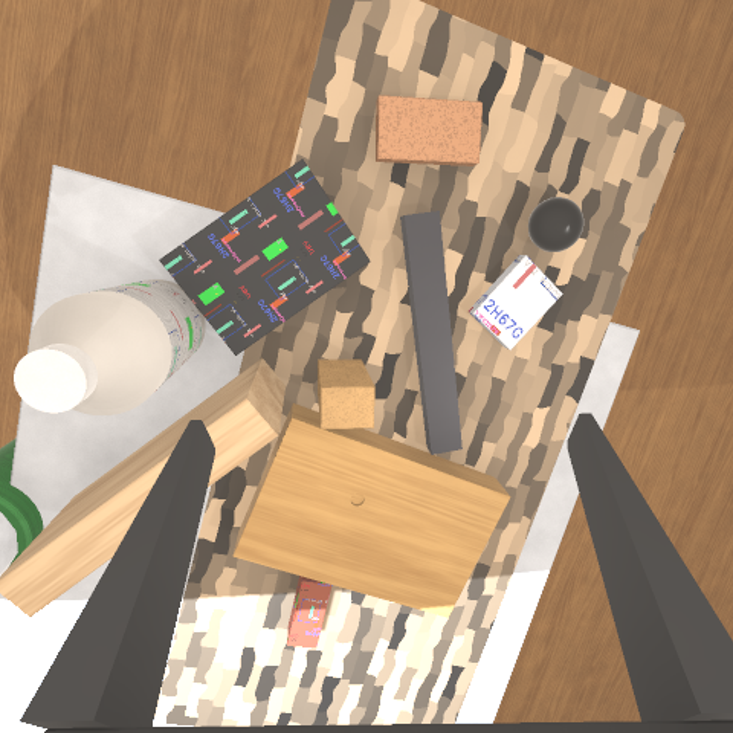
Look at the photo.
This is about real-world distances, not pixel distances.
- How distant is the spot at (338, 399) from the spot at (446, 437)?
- Approx. 13 cm.
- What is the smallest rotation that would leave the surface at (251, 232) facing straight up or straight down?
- Approx. 0°.
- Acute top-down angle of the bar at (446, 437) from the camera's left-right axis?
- Approx. 82°.
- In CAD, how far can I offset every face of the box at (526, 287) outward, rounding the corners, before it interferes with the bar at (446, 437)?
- Approx. 2 cm.
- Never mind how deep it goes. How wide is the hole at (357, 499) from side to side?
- Approx. 1 cm.
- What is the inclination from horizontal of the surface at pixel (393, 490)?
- Approx. 0°.
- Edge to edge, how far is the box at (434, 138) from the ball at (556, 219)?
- Approx. 6 cm.
